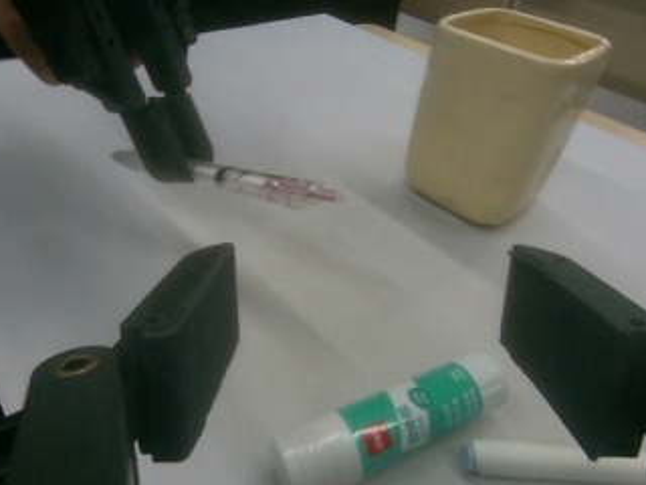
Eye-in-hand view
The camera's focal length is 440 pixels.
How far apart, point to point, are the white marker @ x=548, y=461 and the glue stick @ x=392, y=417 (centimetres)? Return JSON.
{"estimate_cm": 7}
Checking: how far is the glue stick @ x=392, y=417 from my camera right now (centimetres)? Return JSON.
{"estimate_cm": 16}
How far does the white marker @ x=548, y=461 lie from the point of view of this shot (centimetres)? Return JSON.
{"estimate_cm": 17}
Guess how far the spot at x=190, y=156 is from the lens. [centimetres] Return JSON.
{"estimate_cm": 22}
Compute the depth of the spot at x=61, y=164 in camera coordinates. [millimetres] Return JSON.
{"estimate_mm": 298}
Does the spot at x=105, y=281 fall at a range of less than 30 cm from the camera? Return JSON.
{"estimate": true}
